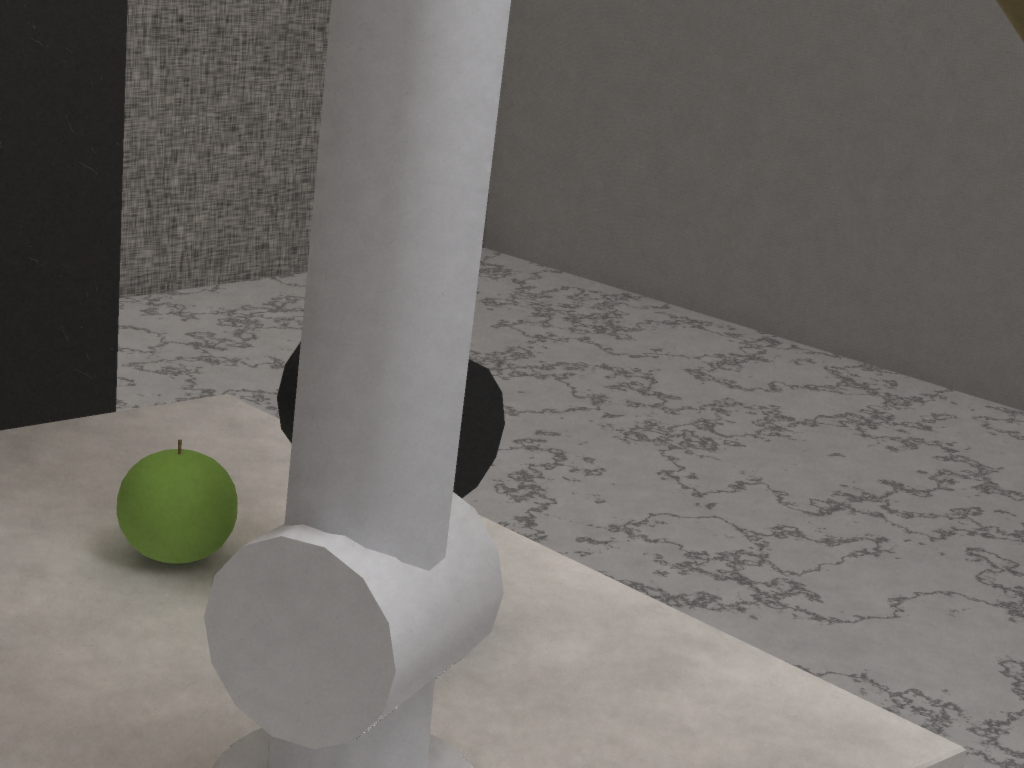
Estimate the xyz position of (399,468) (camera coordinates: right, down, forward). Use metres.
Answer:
(-0.053, 0.040, 0.903)

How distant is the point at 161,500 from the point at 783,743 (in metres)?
0.44

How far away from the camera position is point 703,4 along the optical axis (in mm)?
5047

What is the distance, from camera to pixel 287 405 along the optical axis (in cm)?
121.9

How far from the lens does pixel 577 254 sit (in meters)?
5.49

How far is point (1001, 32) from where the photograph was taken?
4.46 metres

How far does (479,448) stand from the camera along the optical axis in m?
1.21

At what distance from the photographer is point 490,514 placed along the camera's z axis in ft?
11.77

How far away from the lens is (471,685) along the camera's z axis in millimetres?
1185

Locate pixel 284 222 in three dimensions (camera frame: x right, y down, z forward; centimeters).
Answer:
(-61.3, -43.5, 516.3)

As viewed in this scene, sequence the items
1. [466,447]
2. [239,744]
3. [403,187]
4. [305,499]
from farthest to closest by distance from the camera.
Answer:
[466,447], [239,744], [305,499], [403,187]

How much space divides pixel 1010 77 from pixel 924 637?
175.5 cm

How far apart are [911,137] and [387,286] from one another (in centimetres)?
396.9

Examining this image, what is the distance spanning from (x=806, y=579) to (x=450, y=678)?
2.29 metres

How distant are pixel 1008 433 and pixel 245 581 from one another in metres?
3.68

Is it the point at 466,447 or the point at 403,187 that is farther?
the point at 466,447

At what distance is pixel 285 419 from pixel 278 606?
32.5 cm

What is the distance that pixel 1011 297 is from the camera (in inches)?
178.76

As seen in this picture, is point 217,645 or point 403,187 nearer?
point 403,187

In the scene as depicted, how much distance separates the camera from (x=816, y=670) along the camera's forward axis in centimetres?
304.1

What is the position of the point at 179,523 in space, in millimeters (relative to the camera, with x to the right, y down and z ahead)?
(-224, 94, 1289)

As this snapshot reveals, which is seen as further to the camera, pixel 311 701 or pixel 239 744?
pixel 239 744

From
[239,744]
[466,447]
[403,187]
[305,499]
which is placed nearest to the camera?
[403,187]
